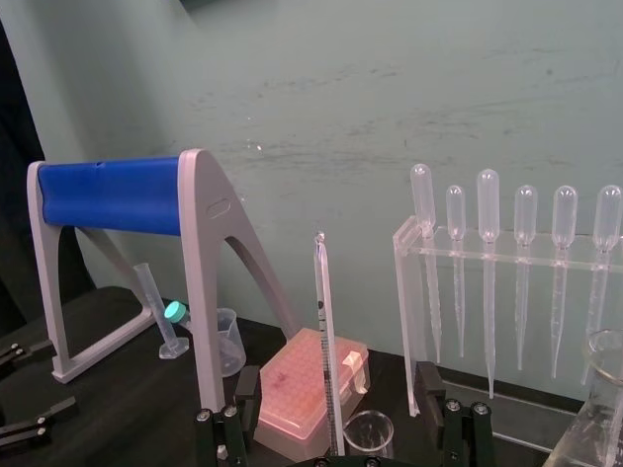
Operator: Compute the depth of the spot at pixel x=318, y=84 in camera coordinates. [millimetres] Roughly is fine.
Robot: 650 mm
Operator: For this image, determine the depth of the spot at pixel x=305, y=357. [millimetres] Roughly is fine.
Robot: 394 mm
Operator: If I'm looking through this camera, how far away is the spot at pixel x=430, y=371, in millimetres? Roughly is fine.
Robot: 165 mm
